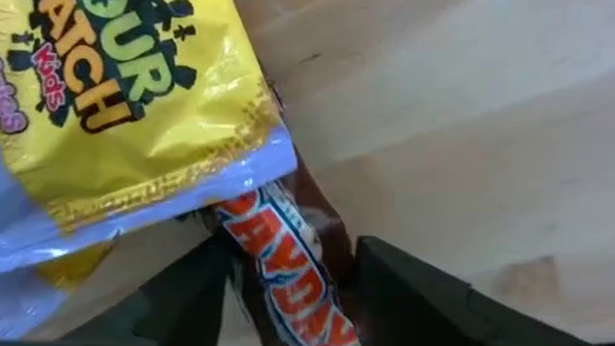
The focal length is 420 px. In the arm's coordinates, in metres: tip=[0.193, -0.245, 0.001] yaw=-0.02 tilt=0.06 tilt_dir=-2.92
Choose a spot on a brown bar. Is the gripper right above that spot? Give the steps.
Brown bar: pixel (291, 283)
Going straight down, the gripper lands at: (292, 253)
Error right in the image ≈ 0.000 m
Error up in the image ≈ 0.002 m
Image right, in the arm's axes = (cos(yaw), sin(yaw)) = (cos(-0.02), sin(-0.02)) = (1.000, -0.020)
Image up, in the arm's axes = (-sin(yaw), cos(yaw)) = (0.020, 1.000)
Move = error right × image right + error up × image up = 0.000 × (1.000, -0.020) + 0.002 × (0.020, 1.000) = (0.000, 0.002) m
Goal = tip + move = (0.193, -0.245) + (0.000, 0.002) = (0.193, -0.243) m
Length of the move = √(0.000² + 0.002²) = 0.002 m
Lined up (within 0.02 m)? 0.002 < 0.02, so yes
